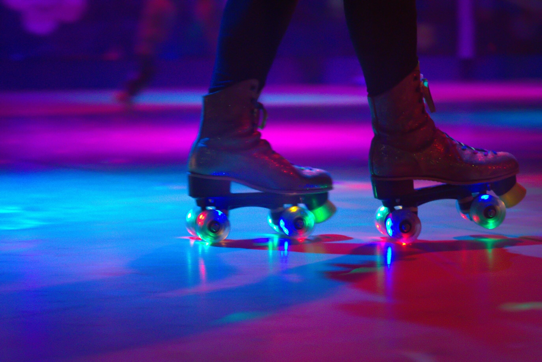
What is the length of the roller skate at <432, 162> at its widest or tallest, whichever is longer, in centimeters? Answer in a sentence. The longest side of the roller skate at <432, 162> is approximately 31.3 cm.
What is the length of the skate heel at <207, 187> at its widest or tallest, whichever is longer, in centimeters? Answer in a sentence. The longest side of the skate heel at <207, 187> is approximately 7.3 cm.
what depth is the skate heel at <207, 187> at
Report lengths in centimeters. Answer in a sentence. The skate heel at <207, 187> appears at a camera distance of 206.0 cm.
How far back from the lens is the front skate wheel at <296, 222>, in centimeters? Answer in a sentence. The depth of the front skate wheel at <296, 222> is 204.6 cm.
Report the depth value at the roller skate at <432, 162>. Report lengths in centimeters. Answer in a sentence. The range from the camera to the roller skate at <432, 162> is 204.5 cm.
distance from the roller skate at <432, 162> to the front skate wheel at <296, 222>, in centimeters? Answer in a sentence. The straight-line distance between the roller skate at <432, 162> and the front skate wheel at <296, 222> is 25.8 cm.
